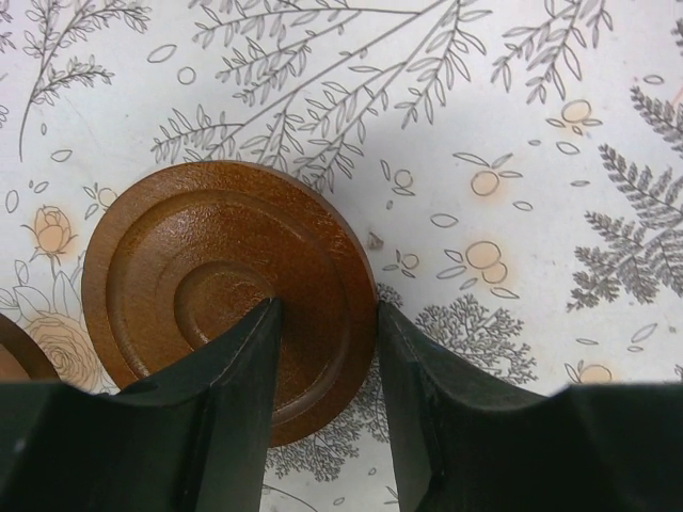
### How far does the camera sit from the spot at (619, 140) in centimeters? Round it. Don't use digits.
thirteen centimetres

### How far does the camera sit from the spot at (346, 287) in centimeters? Round it. Don't use digits.
fourteen centimetres

### How far does the camera sit from the spot at (329, 122) in centimeters? Round it. Don't use digits.
fourteen centimetres

### How far does the camera sit from the spot at (545, 73) in centimeters? Round it. Don't use digits.
thirteen centimetres

### How far does the camera sit from the spot at (366, 352) in centimeters? Round it. Don't use digits.
fifteen centimetres

